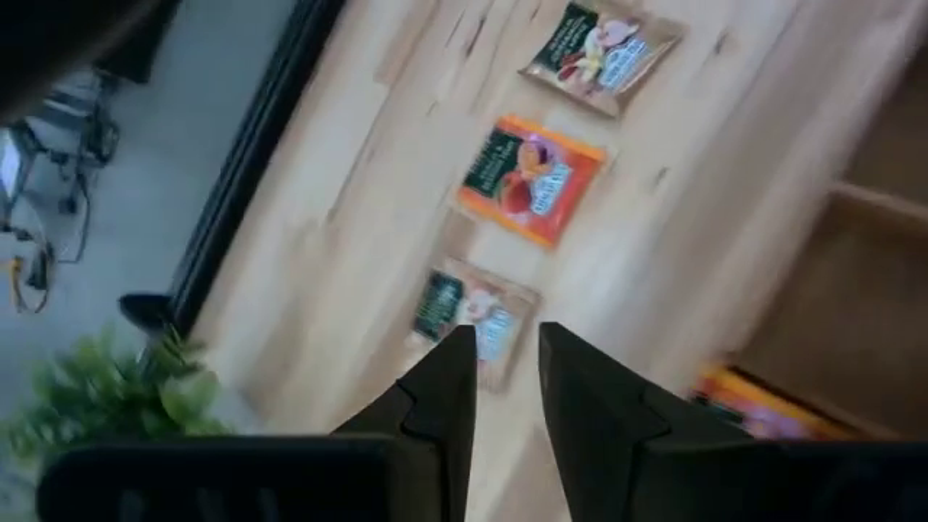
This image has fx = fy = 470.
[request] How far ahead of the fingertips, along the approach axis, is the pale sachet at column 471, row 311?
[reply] 17.1 cm
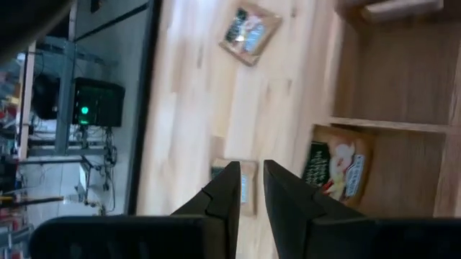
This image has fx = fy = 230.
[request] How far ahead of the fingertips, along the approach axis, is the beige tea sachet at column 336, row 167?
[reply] 4.6 cm
